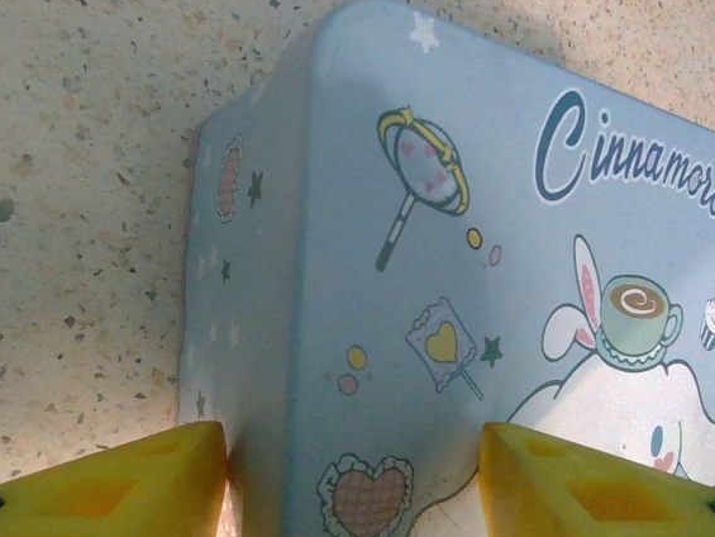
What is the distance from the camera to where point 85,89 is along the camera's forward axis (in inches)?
4.61

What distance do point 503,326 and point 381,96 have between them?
0.162 ft

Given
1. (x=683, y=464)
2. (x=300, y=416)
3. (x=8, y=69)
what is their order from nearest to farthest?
(x=300, y=416) → (x=8, y=69) → (x=683, y=464)

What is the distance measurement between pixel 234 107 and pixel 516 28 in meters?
0.144

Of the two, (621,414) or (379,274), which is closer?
(379,274)

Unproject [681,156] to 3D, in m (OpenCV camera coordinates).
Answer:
(0.078, -0.027, 0.120)

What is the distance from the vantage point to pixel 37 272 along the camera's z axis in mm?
114

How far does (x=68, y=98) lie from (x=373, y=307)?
92mm

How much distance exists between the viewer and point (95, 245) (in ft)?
0.394

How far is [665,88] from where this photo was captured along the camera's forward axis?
10.42 inches

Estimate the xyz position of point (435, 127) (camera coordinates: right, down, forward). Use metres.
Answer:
(0.014, -0.024, 0.086)

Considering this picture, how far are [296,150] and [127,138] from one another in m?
0.068

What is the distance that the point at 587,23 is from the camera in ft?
0.739

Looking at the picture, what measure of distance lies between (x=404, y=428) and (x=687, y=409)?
0.314 feet

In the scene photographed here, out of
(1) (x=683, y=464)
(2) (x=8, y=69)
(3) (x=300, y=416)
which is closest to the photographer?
(3) (x=300, y=416)

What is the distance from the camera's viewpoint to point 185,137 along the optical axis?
0.131m

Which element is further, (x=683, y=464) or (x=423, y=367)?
(x=683, y=464)

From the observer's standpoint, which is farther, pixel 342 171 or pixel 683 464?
pixel 683 464

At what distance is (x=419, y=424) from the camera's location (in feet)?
0.290

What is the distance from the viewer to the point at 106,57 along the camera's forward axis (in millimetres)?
119

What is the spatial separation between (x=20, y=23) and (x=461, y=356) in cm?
12.2

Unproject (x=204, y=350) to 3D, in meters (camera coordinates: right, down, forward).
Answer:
(-0.036, 0.019, 0.113)

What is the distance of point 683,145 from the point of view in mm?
120
